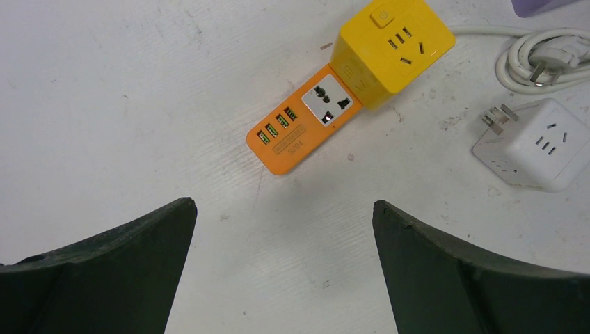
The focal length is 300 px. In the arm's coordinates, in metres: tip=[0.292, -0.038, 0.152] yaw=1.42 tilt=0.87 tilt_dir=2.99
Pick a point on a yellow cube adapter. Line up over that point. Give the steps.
Yellow cube adapter: at (396, 37)
Going straight down, the gripper lands at: (290, 186)
Gap right in the picture ≈ 0.073 m
Gap up in the picture ≈ 0.105 m
Picture right, in the arm's axes = (cos(yaw), sin(yaw)) = (cos(1.42), sin(1.42)) = (0.150, 0.989)
Picture up, in the arm's axes = (-sin(yaw), cos(yaw)) = (-0.989, 0.150)
Move = gap right × picture right + gap up × picture up = 0.073 × (0.150, 0.989) + 0.105 × (-0.989, 0.150) = (-0.093, 0.088) m
New position = tip + move = (0.292, -0.038) + (-0.093, 0.088) = (0.199, 0.050) m
Distance to move = √((-0.093)² + 0.088²) = 0.128 m
Lined up already (within 0.02 m)? 0.128 ≥ 0.02, so no
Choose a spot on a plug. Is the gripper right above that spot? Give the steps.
Plug: at (533, 145)
Going straight down, the gripper lands at: (290, 186)
Gap right in the picture ≈ 0.192 m
Gap up in the picture ≈ 0.036 m
Picture right, in the arm's axes = (cos(yaw), sin(yaw)) = (cos(1.42), sin(1.42)) = (0.150, 0.989)
Picture up, in the arm's axes = (-sin(yaw), cos(yaw)) = (-0.989, 0.150)
Move = gap right × picture right + gap up × picture up = 0.192 × (0.150, 0.989) + 0.036 × (-0.989, 0.150) = (-0.007, 0.195) m
New position = tip + move = (0.292, -0.038) + (-0.007, 0.195) = (0.285, 0.157) m
Distance to move = √((-0.007)² + 0.195²) = 0.195 m
Lined up (within 0.02 m)? 0.195 ≥ 0.02, so no
